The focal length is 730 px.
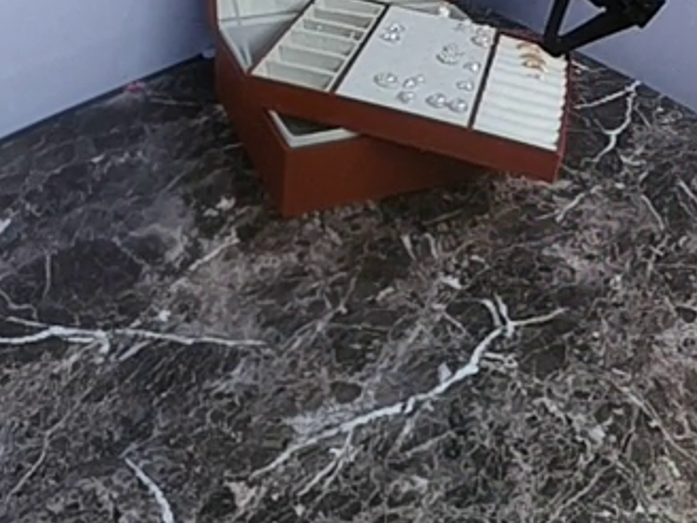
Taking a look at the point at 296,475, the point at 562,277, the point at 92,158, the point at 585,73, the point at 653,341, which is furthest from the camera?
the point at 585,73

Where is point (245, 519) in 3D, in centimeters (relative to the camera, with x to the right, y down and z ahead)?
(-4.9, 12.6, 33.9)

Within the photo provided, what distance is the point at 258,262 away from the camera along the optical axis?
466mm

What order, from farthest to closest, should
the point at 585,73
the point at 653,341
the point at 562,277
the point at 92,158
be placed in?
the point at 585,73, the point at 92,158, the point at 562,277, the point at 653,341

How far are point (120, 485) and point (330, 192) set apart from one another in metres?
0.246

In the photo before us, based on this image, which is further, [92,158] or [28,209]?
[92,158]

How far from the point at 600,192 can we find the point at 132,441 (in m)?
0.400

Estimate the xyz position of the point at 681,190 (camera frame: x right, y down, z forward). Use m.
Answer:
(0.283, -0.056, 0.574)

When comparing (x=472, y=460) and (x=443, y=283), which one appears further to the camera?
(x=443, y=283)

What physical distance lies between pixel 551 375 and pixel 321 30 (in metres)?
0.296

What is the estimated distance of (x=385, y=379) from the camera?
0.411m

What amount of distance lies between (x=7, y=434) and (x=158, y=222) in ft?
0.606

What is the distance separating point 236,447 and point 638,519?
0.712 feet

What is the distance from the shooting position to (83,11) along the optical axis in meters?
0.546

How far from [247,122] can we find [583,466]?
1.092 feet

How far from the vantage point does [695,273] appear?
0.502m

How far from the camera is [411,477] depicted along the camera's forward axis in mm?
368

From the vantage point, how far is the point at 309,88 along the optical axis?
1.515 feet

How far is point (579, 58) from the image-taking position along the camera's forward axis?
0.729m

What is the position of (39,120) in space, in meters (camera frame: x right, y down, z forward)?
(-0.262, -0.116, 0.571)

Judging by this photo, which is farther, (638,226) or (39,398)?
(638,226)

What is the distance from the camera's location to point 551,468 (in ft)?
1.238

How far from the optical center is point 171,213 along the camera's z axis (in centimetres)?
49.0
